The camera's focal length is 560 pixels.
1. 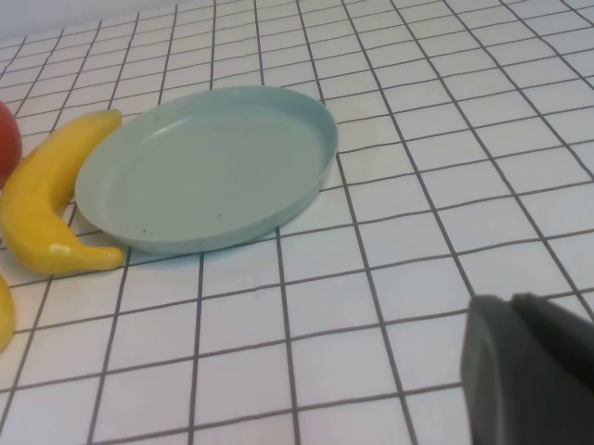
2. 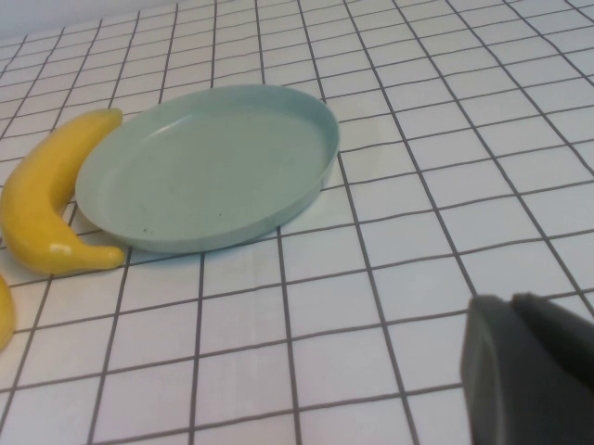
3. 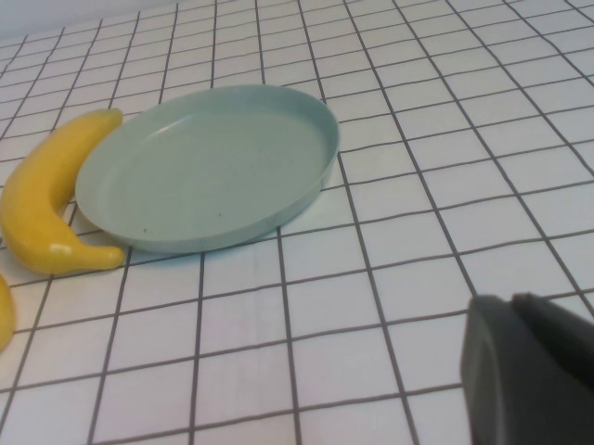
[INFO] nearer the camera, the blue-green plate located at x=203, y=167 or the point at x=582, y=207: The point at x=582, y=207
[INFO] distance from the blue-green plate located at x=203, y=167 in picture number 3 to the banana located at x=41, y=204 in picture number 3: 114 millimetres
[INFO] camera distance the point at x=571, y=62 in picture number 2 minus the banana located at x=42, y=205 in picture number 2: 91 millimetres
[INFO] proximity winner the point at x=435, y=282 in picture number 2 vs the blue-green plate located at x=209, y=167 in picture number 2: The point at x=435, y=282 in picture number 2
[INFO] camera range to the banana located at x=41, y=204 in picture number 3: 370 millimetres
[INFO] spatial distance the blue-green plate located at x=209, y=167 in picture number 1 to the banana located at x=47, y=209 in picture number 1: 116 millimetres
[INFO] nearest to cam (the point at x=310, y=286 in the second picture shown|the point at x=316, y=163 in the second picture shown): The point at x=310, y=286 in the second picture shown
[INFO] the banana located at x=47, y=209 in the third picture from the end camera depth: 370 millimetres
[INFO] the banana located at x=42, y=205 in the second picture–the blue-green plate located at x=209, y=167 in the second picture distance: 117 millimetres
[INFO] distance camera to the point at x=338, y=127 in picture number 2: 403 millimetres
